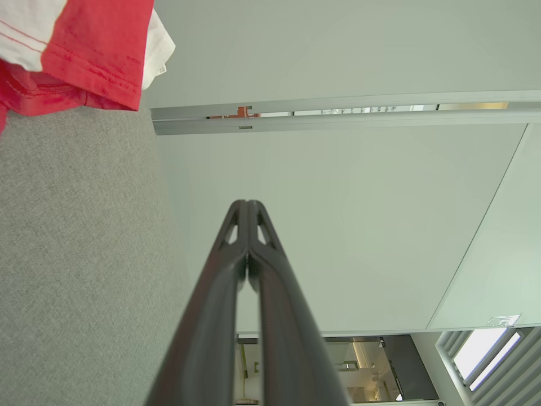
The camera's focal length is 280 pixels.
Question: I want to know how far the surface at (231, 20) is from the camera. Measure in mm.
Answer: 579

Question: How far back from the lens is the surface at (260, 100) (mm)?
Answer: 682

Question: Looking at this photo, is the surface at (351, 111) or the surface at (141, 344) farther from where the picture was taken?
Answer: surface at (351, 111)

Question: Estimate the distance from the camera to the surface at (443, 218). Measure in mm.
Answer: 934

Question: Along the viewing direction, how far away is the surface at (495, 250) (mm)?
Answer: 1042

Question: Depth reading at the surface at (353, 290) (mm)?
Answer: 1112

